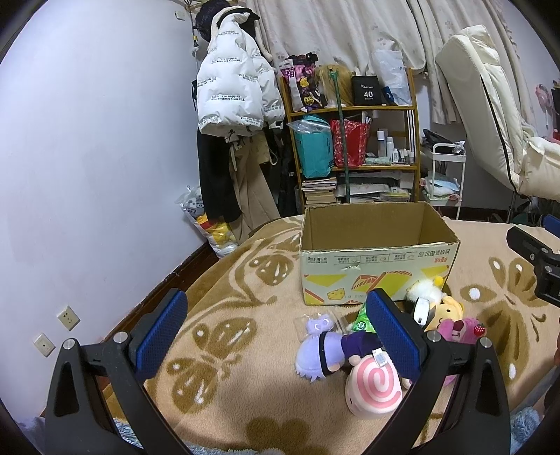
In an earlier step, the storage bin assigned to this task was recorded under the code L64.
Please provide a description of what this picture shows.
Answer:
The picture shows a room in which a cardboard box and a group of colourful soft toys rest on a brown patterned blanket, with shelves and hanging clothes behind them.
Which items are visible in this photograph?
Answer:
A cardboard box, several soft toys, a patterned brown blanket, a shelf unit, curtains, wall sockets and a white padded jacket are visible.
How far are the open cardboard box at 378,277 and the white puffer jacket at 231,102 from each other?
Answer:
79.4 centimetres.
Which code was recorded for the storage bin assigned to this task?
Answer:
The code L64.
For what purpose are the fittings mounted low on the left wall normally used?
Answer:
They are normally used to supply mains electricity to plugged-in appliances.
